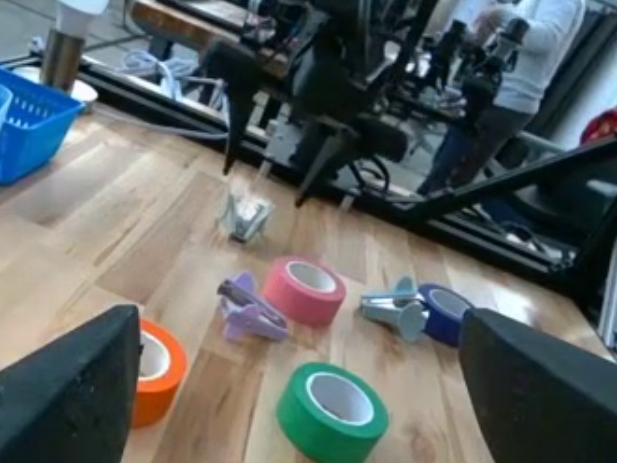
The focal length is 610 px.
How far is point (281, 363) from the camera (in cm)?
41.2
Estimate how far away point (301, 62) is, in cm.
48.2
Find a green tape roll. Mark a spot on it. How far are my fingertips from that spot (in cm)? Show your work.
Where the fingertips would meet: pixel (303, 346), depth ≈ 11.0 cm
Green tape roll: pixel (331, 415), depth ≈ 34.2 cm
Ahead = object depth - fingertip depth = 34.2 - 11.0 = 23.2 cm
Right of the fingertips ≈ 3.8 cm
Down from the fingertips ≈ 8.0 cm
Distance = sqrt(ahead^2 + right^2 + down^2) = sqrt(23.2^2 + 3.8^2 + 8.0^2) = 24.8 cm
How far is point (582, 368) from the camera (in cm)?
7.9
